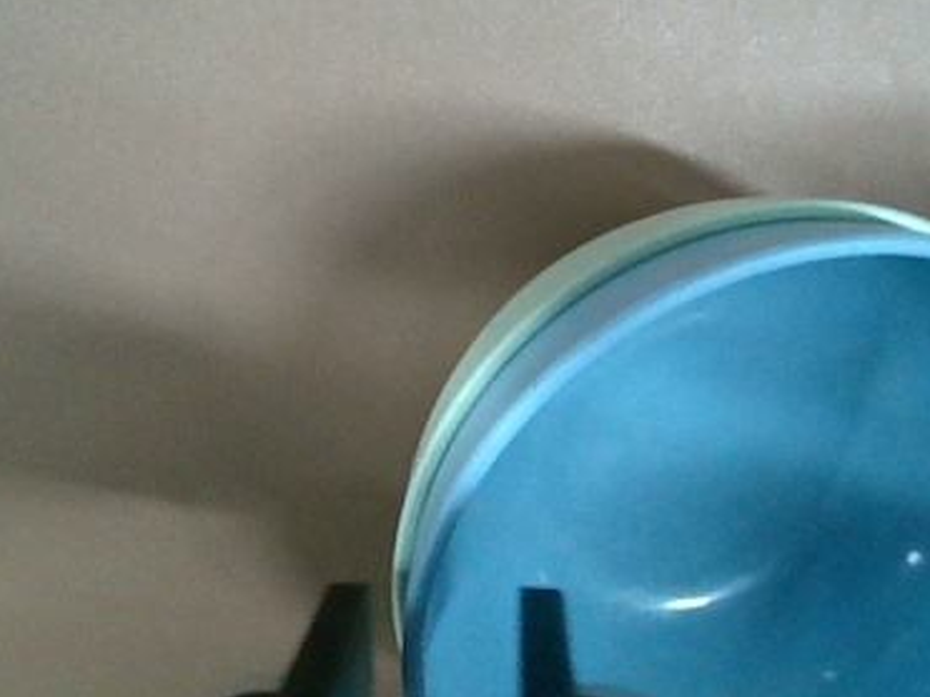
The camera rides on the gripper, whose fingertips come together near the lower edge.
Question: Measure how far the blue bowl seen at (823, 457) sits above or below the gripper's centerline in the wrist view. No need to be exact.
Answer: up: 25 millimetres

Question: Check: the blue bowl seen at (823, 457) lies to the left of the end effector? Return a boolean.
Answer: false

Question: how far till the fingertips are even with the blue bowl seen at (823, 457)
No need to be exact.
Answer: 56 millimetres

